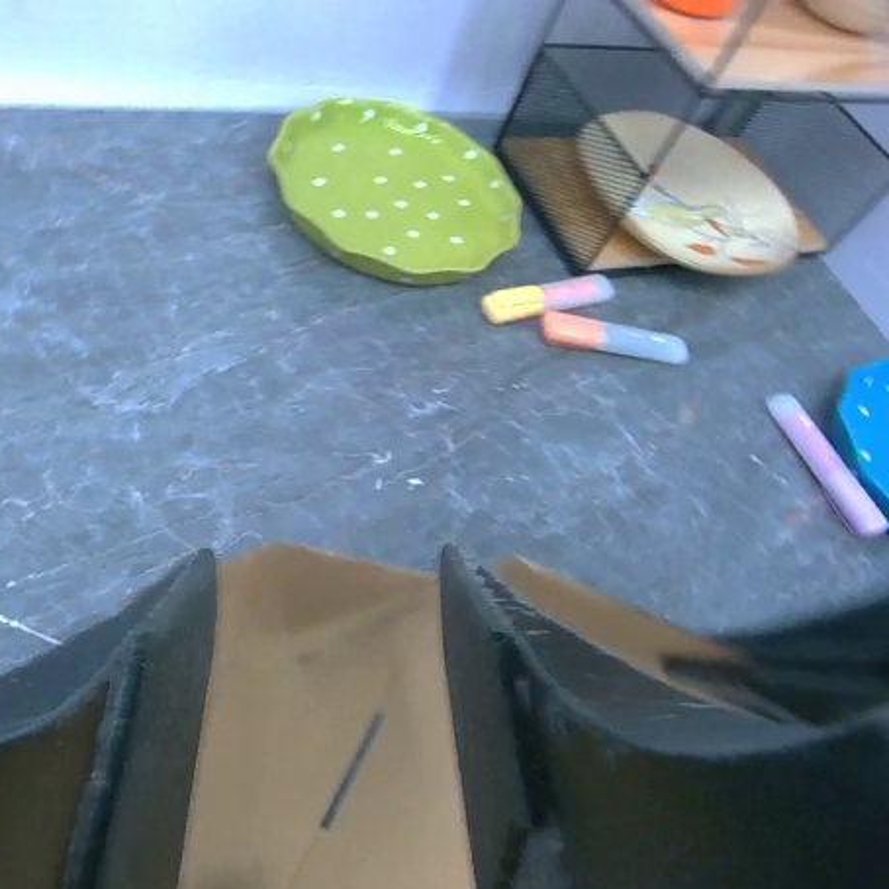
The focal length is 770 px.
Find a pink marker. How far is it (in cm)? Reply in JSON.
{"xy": [841, 484], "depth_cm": 53.1}
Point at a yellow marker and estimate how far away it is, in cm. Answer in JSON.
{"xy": [510, 304], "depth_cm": 54.2}
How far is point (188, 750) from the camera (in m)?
0.118
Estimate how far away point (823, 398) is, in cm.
60.1
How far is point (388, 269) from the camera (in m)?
0.526
